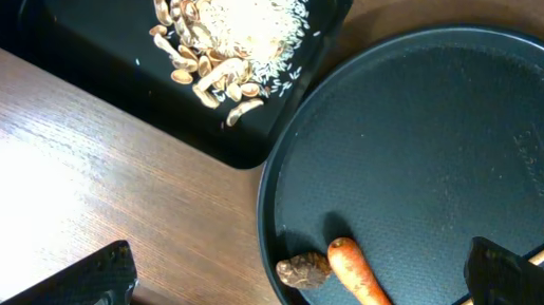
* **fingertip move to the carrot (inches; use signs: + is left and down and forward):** -1.8, 7.1, 6.6
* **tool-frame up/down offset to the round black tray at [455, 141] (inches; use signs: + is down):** 3.0
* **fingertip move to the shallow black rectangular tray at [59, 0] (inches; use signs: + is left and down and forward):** 8.5, -1.9, 10.0
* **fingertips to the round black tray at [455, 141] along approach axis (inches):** 8.9
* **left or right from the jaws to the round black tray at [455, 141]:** right
